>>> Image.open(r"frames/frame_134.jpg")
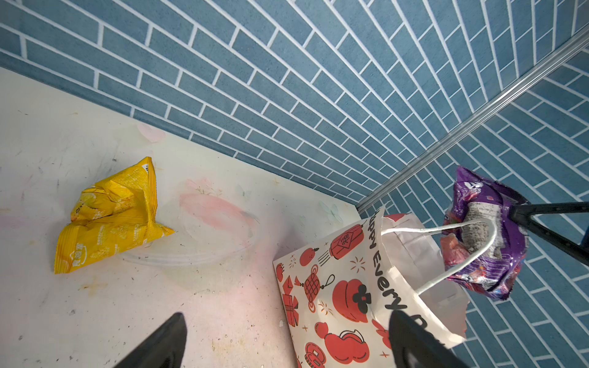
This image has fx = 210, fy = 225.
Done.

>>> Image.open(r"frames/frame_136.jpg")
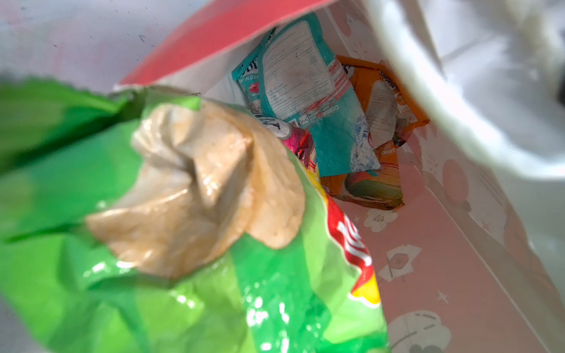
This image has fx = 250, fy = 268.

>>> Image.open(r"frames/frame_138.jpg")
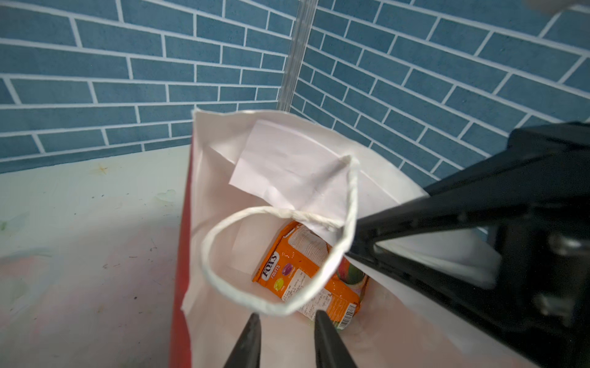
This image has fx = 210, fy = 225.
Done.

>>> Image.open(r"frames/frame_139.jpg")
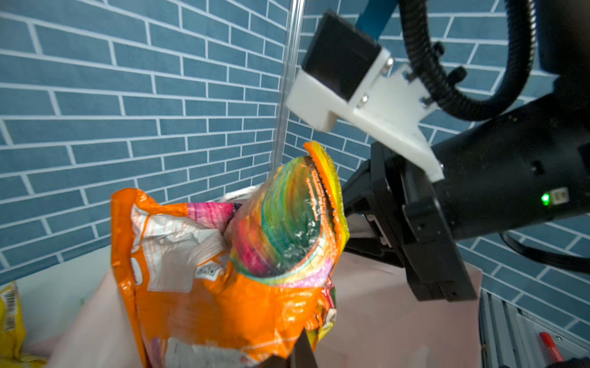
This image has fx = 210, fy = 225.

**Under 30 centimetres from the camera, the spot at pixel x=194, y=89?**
no

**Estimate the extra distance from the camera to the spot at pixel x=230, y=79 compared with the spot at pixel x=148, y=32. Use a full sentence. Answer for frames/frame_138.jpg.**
The spot at pixel x=230, y=79 is farther from the camera than the spot at pixel x=148, y=32 by 15.6 centimetres.

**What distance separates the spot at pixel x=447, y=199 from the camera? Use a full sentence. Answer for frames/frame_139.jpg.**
The distance between the lens and the spot at pixel x=447, y=199 is 9.9 centimetres.

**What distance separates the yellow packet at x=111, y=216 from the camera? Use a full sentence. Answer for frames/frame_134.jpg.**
The estimated depth of the yellow packet at x=111, y=216 from the camera is 27.6 centimetres.

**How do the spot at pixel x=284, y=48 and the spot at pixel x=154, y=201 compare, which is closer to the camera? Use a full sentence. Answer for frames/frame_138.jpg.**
Comparing the spot at pixel x=284, y=48 and the spot at pixel x=154, y=201, the smaller distance from the camera belongs to the spot at pixel x=154, y=201.

